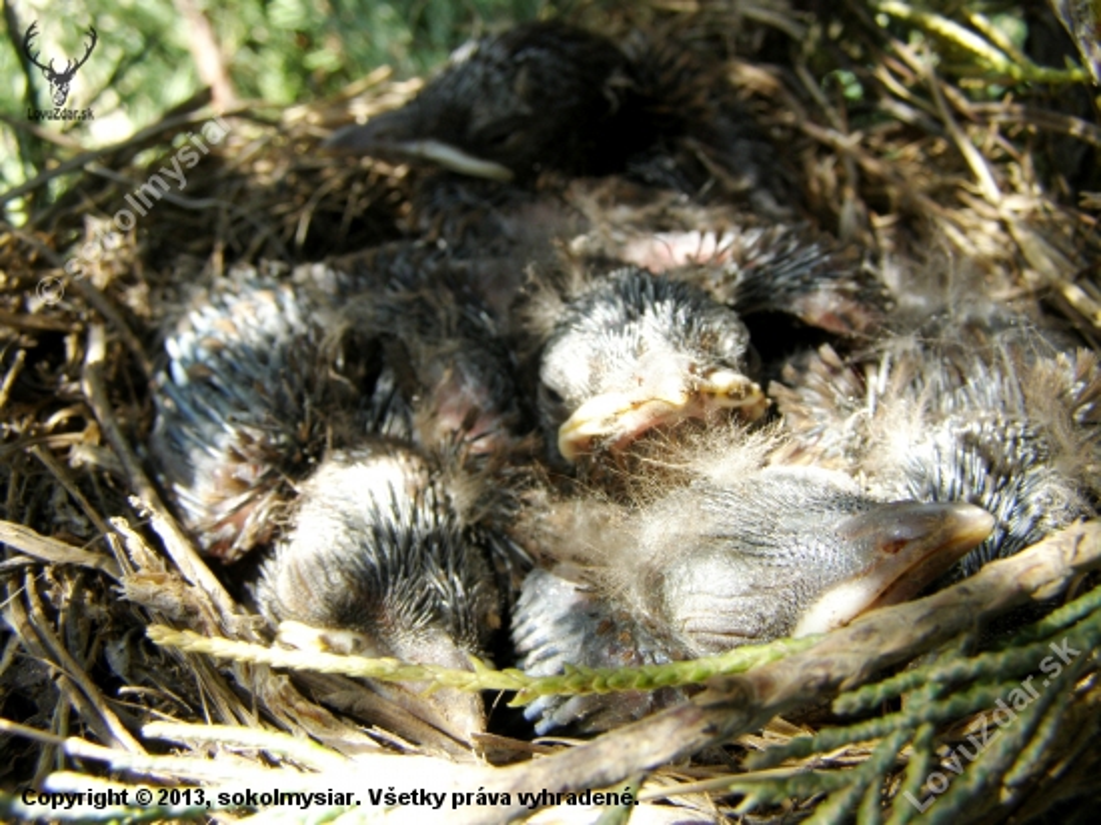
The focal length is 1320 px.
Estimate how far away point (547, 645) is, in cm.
13.4
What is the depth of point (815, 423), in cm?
14.4
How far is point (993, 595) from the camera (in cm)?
10.7
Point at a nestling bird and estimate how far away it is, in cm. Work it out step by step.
Pixel: (721, 569)
Opposite edges: (513, 625), (985, 513)
Size in pixels = √((985 − 513)² + (625 − 513)²) = 485 px
Actual size ≈ 4.7 cm
Depth = focal length × actual size / size in pixels = 1320 × 4.7 / 485 = 12.8 cm
